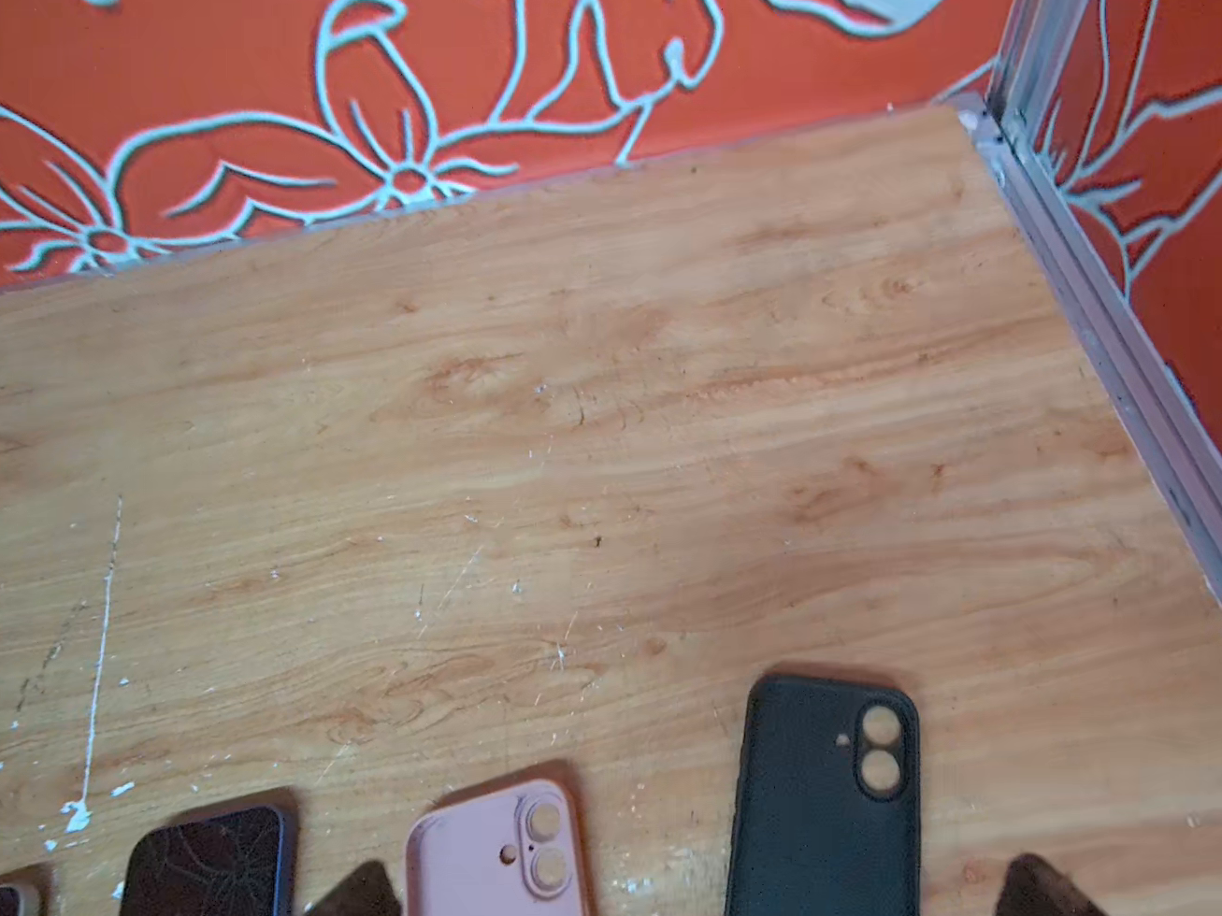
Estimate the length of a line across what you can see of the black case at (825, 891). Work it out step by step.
Physical size ≈ 7.7 cm
Edges: (727, 891), (918, 892)
Size in the image = √((918 − 727)² + (892 − 891)²) = 191 px
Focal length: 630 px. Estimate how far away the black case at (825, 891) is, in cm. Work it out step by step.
Distance from the camera = focal length × physical size / size in the image = 630 × 7.7 / 191 = 25.4 cm
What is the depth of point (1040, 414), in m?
0.34
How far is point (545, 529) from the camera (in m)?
0.34
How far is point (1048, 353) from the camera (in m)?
0.36
